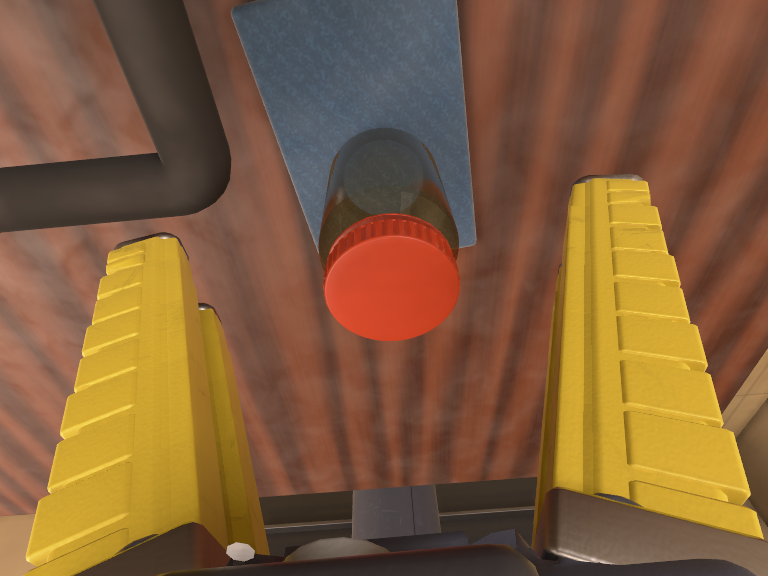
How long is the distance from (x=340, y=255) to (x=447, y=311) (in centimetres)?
5.8

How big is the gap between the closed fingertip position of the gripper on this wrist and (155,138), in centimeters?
9.2

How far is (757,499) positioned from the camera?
181.3 cm

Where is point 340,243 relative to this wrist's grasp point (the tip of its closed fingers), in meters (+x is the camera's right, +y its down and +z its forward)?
(-0.017, -0.009, 0.037)

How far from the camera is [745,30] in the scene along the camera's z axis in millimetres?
244

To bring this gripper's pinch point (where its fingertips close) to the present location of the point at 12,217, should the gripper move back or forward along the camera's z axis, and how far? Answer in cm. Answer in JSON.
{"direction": "forward", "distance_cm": 2.1}

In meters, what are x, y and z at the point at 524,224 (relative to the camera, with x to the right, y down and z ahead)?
(0.106, -0.048, 0.319)

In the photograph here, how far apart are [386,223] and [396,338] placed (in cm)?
6.0

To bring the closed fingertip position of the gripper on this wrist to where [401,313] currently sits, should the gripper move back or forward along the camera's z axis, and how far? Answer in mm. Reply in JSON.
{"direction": "forward", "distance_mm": 51}

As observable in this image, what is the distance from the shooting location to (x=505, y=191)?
30.2 centimetres

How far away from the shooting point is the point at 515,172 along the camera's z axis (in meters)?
0.293

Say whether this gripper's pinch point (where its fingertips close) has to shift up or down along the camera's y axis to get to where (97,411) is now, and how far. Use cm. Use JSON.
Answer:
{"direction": "down", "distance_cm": 3.3}

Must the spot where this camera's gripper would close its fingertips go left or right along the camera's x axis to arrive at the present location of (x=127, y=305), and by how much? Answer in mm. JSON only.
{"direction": "left", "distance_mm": 61}

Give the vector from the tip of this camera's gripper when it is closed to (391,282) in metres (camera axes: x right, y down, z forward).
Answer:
(0.005, 0.007, 0.039)

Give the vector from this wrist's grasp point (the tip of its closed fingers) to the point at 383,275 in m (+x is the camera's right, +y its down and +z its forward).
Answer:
(0.002, 0.004, 0.037)

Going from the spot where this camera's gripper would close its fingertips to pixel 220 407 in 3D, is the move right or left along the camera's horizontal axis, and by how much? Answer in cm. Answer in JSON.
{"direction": "left", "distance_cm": 4.3}

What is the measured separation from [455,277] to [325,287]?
5.7 centimetres

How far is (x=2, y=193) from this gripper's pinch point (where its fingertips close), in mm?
149

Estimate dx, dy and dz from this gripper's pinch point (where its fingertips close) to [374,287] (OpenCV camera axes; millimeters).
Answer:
(-2, 10, 41)

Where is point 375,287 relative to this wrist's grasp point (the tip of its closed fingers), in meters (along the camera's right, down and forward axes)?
(-0.002, 0.010, 0.041)
